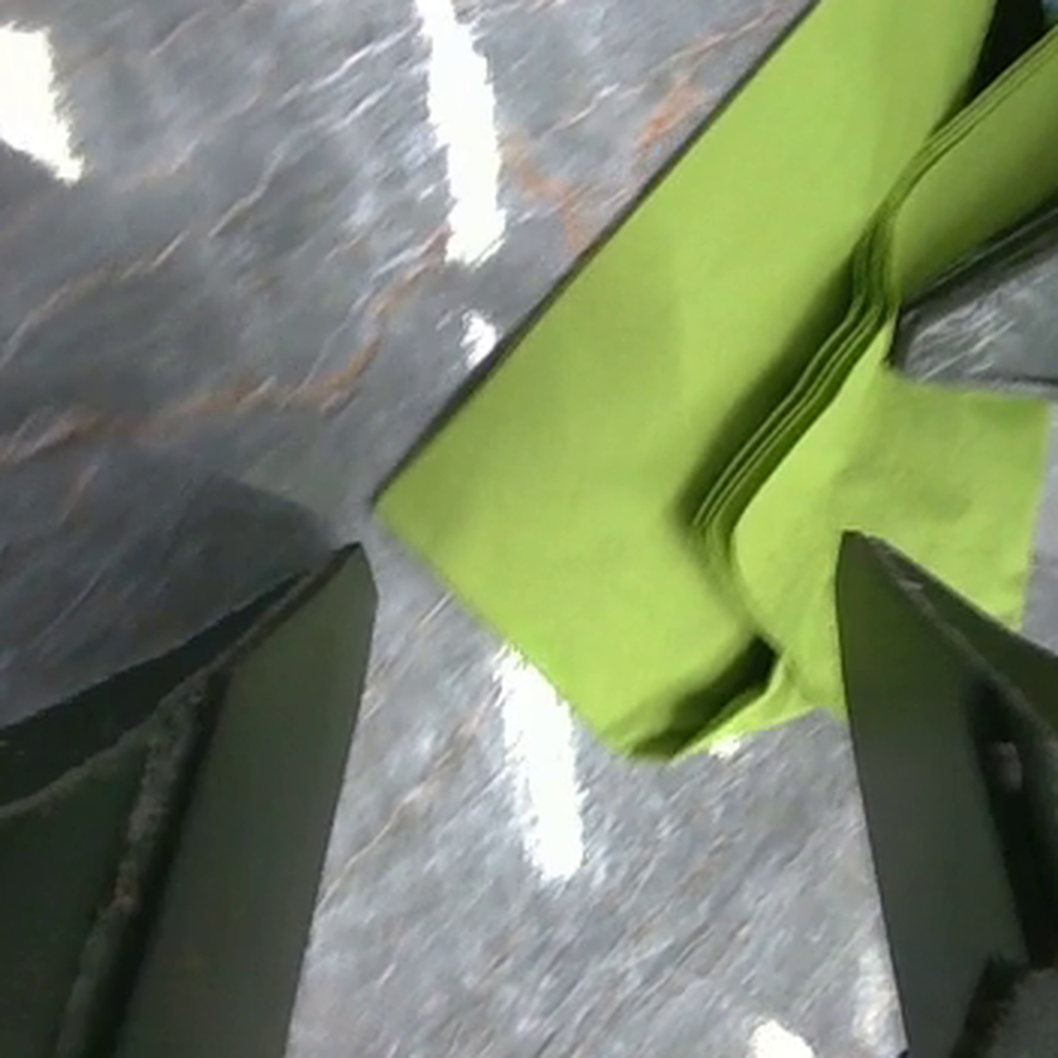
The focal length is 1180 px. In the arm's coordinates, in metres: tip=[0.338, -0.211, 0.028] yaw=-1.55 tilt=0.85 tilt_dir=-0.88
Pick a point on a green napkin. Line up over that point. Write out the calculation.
Green napkin: at (626, 494)
Where the gripper would land: (484, 509)
Gap right in the image: about 0.028 m
Gap up in the image: about -0.007 m
Image right, in the arm's axes = (cos(yaw), sin(yaw)) = (cos(-1.55), sin(-1.55)) = (0.021, -1.000)
Image up, in the arm's axes = (-sin(yaw), cos(yaw)) = (1.000, 0.021)
Move = gap right * image right + gap up * image up = 0.028 * (0.021, -1.000) + (-0.007) * (1.000, 0.021) = (-0.006, -0.028) m
Goal = tip + move = (0.338, -0.211) + (-0.006, -0.028) = (0.332, -0.239) m
Distance to move = sqrt((-0.006)^2 + (-0.028)^2) = 0.029 m
Lined up before moving (within 0.02 m)? 0.029 >= 0.02, so no
